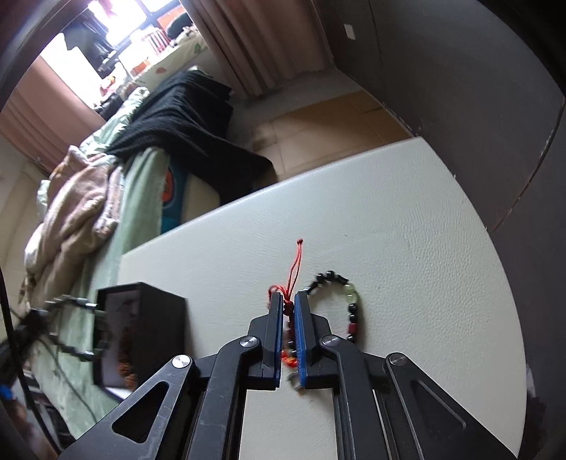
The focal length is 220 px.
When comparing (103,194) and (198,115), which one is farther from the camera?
(198,115)

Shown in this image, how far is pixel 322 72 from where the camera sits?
113.1 cm

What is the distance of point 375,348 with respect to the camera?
123 millimetres

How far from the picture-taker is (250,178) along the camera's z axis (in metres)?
0.801

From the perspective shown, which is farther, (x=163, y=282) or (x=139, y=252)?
(x=139, y=252)

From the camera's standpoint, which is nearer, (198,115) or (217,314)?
(217,314)

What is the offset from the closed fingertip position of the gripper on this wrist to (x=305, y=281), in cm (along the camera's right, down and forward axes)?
(1.3, -0.8, 3.2)

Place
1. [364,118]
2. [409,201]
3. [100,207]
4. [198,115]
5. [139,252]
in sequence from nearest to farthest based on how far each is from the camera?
[409,201] → [139,252] → [100,207] → [198,115] → [364,118]

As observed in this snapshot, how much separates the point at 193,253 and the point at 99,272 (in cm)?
26.5

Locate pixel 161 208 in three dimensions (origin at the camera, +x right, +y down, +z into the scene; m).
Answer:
(-0.281, -0.079, 0.429)

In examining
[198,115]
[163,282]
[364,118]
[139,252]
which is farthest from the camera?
[364,118]

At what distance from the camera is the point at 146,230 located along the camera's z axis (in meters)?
0.366

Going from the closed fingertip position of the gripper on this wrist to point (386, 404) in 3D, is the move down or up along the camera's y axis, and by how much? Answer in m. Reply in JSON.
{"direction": "down", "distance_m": 0.017}

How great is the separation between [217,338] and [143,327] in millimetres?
64

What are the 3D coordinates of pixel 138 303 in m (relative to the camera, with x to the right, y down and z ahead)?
(-0.117, 0.047, 0.139)

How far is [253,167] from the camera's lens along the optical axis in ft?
2.574

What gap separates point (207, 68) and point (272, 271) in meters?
1.440

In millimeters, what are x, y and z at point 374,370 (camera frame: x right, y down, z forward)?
(31, 45, 63)

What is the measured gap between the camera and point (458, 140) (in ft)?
1.407

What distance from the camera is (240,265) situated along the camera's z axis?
0.188 m

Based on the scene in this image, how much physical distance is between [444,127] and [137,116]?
122.1 centimetres

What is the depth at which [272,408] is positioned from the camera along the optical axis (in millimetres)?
127

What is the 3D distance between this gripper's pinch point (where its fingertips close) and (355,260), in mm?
60

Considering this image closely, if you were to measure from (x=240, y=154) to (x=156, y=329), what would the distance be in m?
0.686

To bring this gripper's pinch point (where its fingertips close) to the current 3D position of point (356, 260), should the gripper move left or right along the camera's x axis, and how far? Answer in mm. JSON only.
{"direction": "right", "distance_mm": 50}

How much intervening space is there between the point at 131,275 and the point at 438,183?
36.7cm

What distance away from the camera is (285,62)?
101.2cm
